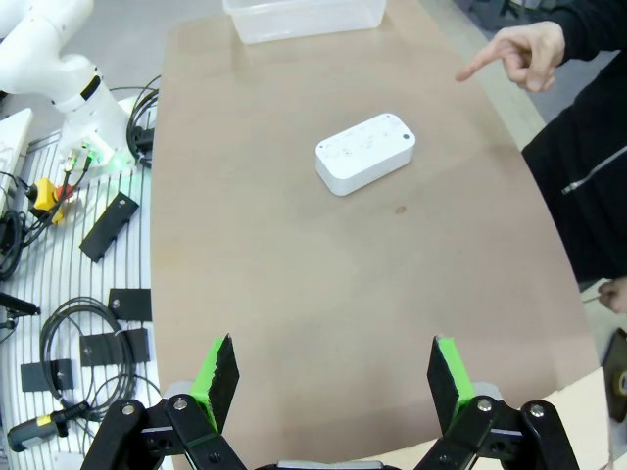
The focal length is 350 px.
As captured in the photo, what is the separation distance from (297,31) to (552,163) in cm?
55.5

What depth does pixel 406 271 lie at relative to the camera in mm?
442

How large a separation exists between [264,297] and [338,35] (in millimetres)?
536

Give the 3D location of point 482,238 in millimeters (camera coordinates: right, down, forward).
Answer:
(233, -9, 454)

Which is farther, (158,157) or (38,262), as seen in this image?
(38,262)

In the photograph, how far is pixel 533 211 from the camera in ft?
1.53

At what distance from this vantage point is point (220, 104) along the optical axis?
570mm

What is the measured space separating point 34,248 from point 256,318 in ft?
2.03

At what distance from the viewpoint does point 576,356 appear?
1.251 ft

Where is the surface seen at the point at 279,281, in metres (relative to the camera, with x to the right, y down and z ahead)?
(-0.044, 0.047, 0.446)

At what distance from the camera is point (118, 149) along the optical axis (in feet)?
2.29

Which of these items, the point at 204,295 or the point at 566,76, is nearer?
the point at 204,295

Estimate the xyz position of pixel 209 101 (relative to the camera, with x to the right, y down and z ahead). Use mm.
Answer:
(-186, -254, 575)

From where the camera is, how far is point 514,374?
382 millimetres

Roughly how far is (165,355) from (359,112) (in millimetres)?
464

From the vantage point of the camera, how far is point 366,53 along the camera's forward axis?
60.5 cm

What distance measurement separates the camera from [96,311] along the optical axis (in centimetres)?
56.6

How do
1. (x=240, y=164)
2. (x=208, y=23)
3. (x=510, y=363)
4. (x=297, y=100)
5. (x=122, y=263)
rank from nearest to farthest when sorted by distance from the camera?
(x=510, y=363) < (x=240, y=164) < (x=297, y=100) < (x=122, y=263) < (x=208, y=23)

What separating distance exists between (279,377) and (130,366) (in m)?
0.31

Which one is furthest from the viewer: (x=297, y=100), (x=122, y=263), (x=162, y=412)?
(x=122, y=263)

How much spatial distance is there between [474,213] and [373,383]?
10.67 inches

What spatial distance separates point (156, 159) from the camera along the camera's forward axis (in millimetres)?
532
